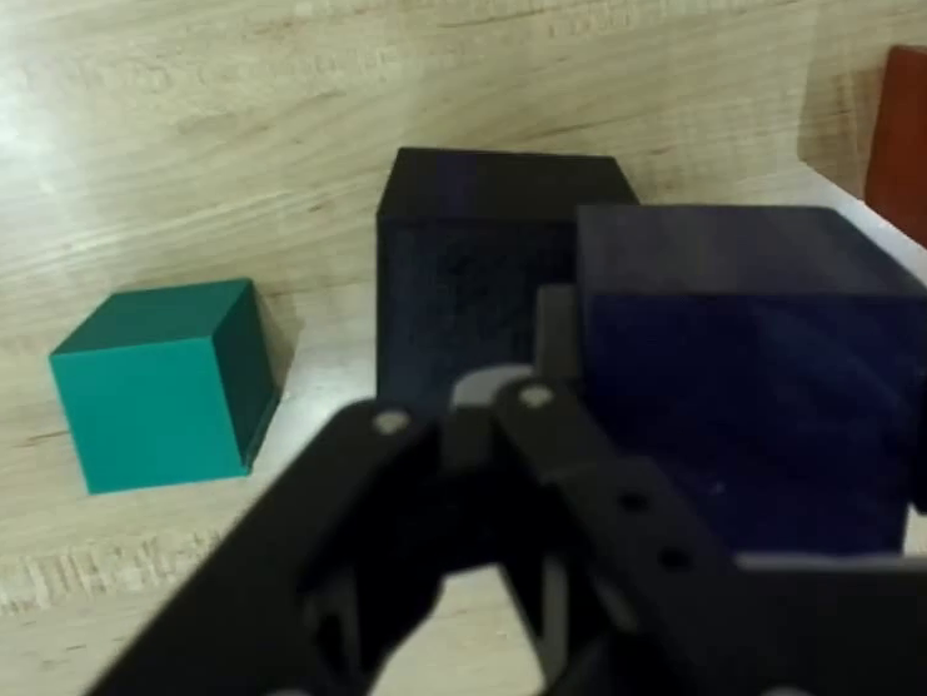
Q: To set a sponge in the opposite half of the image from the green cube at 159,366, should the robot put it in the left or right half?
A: Right.
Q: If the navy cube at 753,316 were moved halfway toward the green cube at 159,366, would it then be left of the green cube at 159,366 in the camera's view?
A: No.
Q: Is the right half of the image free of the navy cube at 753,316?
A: No.
